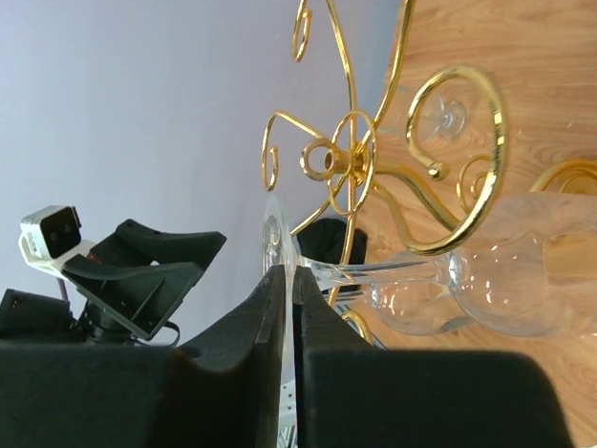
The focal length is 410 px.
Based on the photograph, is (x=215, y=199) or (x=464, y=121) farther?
(x=215, y=199)

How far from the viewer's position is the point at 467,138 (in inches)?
22.73

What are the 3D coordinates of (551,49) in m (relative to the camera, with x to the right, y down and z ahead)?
(0.292, -0.201, 0.461)

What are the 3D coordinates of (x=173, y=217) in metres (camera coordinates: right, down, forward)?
(-0.245, -0.013, 0.811)

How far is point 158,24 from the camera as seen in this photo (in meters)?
0.71

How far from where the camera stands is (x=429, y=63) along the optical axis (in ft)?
2.21

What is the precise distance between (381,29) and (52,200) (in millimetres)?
710

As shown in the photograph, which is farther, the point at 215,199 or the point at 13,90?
the point at 215,199

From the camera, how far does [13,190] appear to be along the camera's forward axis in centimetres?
71.3

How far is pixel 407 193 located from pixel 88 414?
0.71 metres

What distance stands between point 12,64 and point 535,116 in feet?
2.53

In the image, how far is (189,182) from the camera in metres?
0.80

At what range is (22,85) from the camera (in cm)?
67.2

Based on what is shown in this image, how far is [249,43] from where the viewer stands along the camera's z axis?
761mm

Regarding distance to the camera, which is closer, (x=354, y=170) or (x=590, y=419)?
(x=354, y=170)

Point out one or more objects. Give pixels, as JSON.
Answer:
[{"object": "gold curl", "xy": [459, 190]}]

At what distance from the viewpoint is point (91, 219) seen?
76.5 cm

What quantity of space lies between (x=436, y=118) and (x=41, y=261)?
564 millimetres
